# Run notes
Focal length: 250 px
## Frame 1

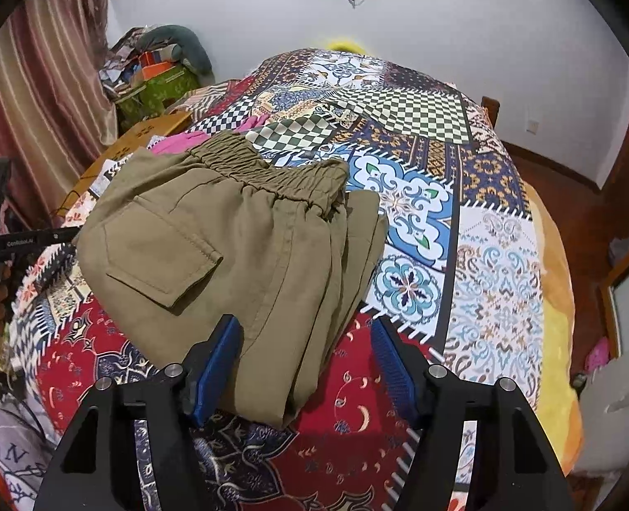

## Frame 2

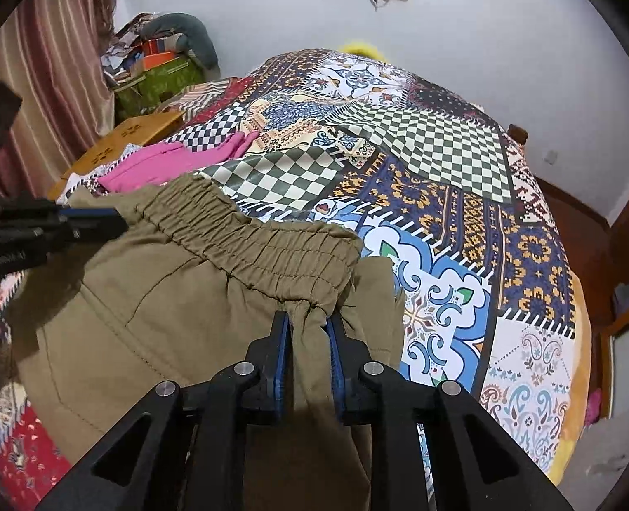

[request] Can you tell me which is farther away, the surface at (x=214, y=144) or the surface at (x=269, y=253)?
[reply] The surface at (x=214, y=144)
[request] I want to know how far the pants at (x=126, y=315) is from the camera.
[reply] Around 10.4cm
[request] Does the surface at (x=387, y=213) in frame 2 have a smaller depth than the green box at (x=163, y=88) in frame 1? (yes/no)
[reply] Yes
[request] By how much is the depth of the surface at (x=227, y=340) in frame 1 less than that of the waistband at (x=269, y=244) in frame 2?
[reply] 4.8cm
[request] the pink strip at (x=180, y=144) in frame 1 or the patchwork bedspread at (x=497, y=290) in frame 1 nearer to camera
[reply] The patchwork bedspread
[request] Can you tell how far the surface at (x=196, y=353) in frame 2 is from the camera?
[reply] Around 10.1cm
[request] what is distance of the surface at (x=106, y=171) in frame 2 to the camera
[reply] Around 32.6cm
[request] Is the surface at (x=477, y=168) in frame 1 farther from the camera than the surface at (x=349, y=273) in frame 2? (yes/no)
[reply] Yes
